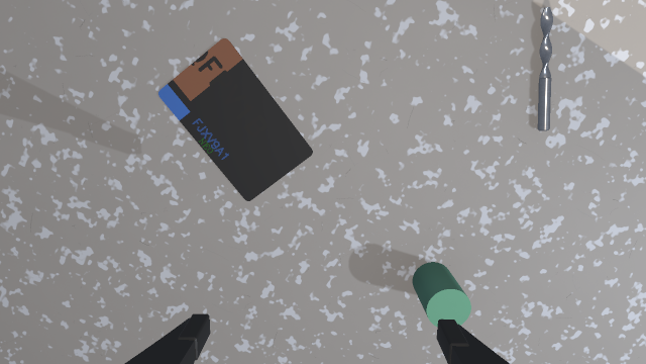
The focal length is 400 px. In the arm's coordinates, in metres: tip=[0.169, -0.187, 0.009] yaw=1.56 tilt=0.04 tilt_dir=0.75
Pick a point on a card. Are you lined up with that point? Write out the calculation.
Card: pixel (235, 120)
Spot straight below the gripper: (321, 229)
Gap right in the picture ≈ -0.053 m
Gap up in the picture ≈ 0.070 m
Picture right, in the arm's axes = (cos(yaw), sin(yaw)) = (cos(1.56), sin(1.56)) = (0.011, 1.000)
Picture up, in the arm's axes = (-sin(yaw), cos(yaw)) = (-1.000, 0.011)
Move = gap right × picture right + gap up × picture up = -0.053 × (0.011, 1.000) + 0.070 × (-1.000, 0.011) = (-0.071, -0.052) m
Target = tip + move = (0.169, -0.187) + (-0.071, -0.052) = (0.098, -0.239) m
Length of the move = √((-0.071)² + (-0.052)²) = 0.088 m
Lined up (within 0.02 m)? 0.088 ≥ 0.02, so no
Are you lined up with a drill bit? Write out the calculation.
Drill bit: pixel (545, 72)
Spot straight below the gripper: (321, 229)
Gap right in the picture ≈ 0.131 m
Gap up in the picture ≈ 0.101 m
Picture right, in the arm's axes = (cos(yaw), sin(yaw)) = (cos(1.56), sin(1.56)) = (0.011, 1.000)
Picture up, in the arm's axes = (-sin(yaw), cos(yaw)) = (-1.000, 0.011)
Move = gap right × picture right + gap up × picture up = 0.131 × (0.011, 1.000) + 0.101 × (-1.000, 0.011) = (-0.100, 0.132) m
Target = tip + move = (0.169, -0.187) + (-0.100, 0.132) = (0.069, -0.055) m
Length of the move = √((-0.100)² + 0.132²) = 0.166 m
Lined up (within 0.02 m)? 0.166 ≥ 0.02, so no
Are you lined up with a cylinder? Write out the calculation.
Cylinder: pixel (440, 293)
Spot straight below the gripper: (321, 229)
Gap right in the picture ≈ 0.070 m
Gap up in the picture ≈ -0.025 m
Picture right, in the arm's axes = (cos(yaw), sin(yaw)) = (cos(1.56), sin(1.56)) = (0.011, 1.000)
Picture up, in the arm's axes = (-sin(yaw), cos(yaw)) = (-1.000, 0.011)
Move = gap right × picture right + gap up × picture up = 0.070 × (0.011, 1.000) + (-0.025) × (-1.000, 0.011) = (0.026, 0.070) m
Target = tip + move = (0.169, -0.187) + (0.026, 0.070) = (0.195, -0.117) m
Length of the move = √(0.026² + 0.070²) = 0.075 m
Lined up (within 0.02 m)? 0.075 ≥ 0.02, so no
